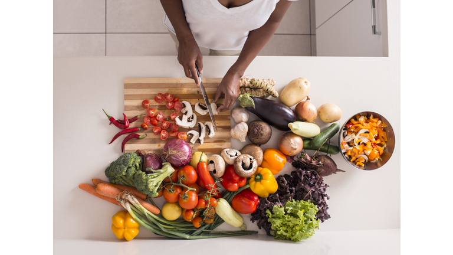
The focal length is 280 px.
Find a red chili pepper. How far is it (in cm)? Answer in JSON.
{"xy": [207, 178], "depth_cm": 94.1}
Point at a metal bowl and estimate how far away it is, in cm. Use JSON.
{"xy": [386, 150], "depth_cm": 99.4}
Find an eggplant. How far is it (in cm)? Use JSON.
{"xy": [268, 111], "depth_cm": 97.5}
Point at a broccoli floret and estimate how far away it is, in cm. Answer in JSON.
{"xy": [152, 179], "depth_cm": 89.5}
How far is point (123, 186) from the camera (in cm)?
97.9
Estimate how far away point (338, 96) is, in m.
1.069
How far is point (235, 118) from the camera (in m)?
1.004
